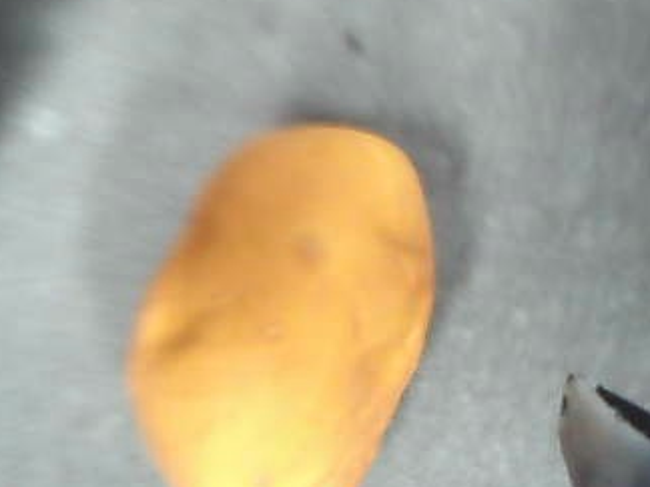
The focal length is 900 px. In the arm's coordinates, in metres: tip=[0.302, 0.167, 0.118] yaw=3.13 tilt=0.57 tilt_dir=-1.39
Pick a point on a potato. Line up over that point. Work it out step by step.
Potato: at (285, 325)
Going straight down, the gripper lands at: (284, 397)
Gap right in the image ≈ 0.001 m
Gap up in the image ≈ 0.015 m
Image right, in the arm's axes = (cos(yaw), sin(yaw)) = (cos(3.13), sin(3.13)) = (-1.000, 0.012)
Image up, in the arm's axes = (-sin(yaw), cos(yaw)) = (-0.012, -1.000)
Move = gap right · image right + gap up · image up = 0.001 · (-1.000, 0.012) + 0.015 · (-0.012, -1.000) = (-0.001, -0.015) m
Target = tip + move = (0.302, 0.167) + (-0.001, -0.015) = (0.301, 0.152) m
Length of the move = √((-0.001)² + (-0.015)²) = 0.015 m
Lined up already (within 0.02 m)? 0.015 < 0.02, so yes
